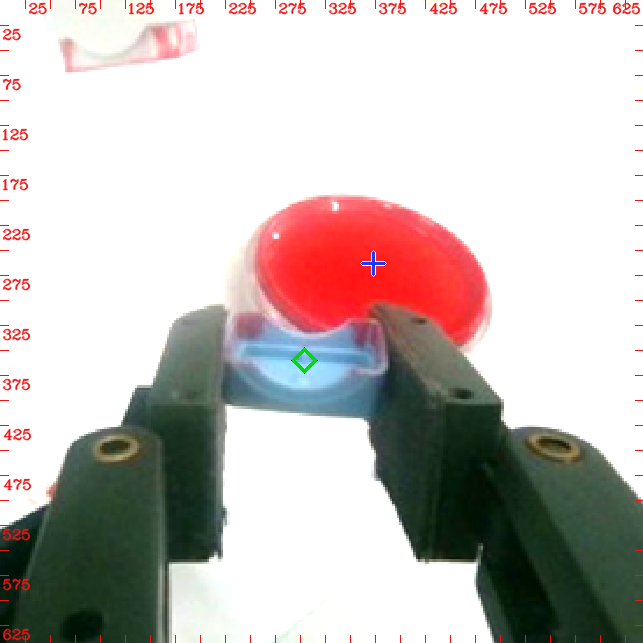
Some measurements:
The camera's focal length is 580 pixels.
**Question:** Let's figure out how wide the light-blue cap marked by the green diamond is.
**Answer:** Approximately 0.4 inches.

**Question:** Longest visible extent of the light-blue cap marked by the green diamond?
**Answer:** I'd say 0.9 inches.

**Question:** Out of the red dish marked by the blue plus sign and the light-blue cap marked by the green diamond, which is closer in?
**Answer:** The nearer one is the light-blue cap.

